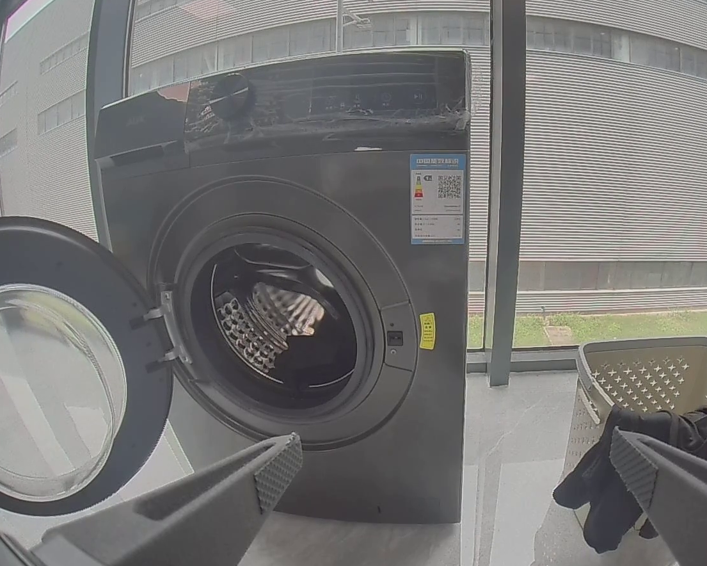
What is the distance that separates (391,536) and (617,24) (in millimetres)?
1518

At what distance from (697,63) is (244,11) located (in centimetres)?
157.2

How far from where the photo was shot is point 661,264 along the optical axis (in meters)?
0.842

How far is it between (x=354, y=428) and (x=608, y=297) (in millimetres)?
991

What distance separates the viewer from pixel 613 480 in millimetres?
354

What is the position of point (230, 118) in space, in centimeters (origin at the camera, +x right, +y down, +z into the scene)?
(-16.7, -20.7, 40.6)

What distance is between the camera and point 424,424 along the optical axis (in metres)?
0.499

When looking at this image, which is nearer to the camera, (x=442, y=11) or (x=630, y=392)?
(x=630, y=392)

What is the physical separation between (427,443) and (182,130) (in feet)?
1.951

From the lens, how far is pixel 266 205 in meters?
0.447

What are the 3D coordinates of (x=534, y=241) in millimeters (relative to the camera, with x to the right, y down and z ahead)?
(568, -134, 941)

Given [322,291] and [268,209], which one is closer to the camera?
[268,209]

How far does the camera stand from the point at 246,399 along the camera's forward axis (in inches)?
22.73

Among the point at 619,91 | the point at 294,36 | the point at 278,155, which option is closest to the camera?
the point at 278,155

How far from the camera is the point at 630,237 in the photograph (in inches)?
33.21

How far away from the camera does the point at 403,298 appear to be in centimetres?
43.9

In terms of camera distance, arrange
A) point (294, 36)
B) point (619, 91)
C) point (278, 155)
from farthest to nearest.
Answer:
point (294, 36), point (619, 91), point (278, 155)

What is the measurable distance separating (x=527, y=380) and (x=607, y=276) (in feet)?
1.523

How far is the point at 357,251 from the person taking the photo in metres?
0.435

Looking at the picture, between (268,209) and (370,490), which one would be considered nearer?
(268,209)

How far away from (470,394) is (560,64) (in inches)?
42.63

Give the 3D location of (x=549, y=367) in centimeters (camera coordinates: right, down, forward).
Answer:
(67.9, 31.3, 102.4)

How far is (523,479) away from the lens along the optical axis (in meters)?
0.654
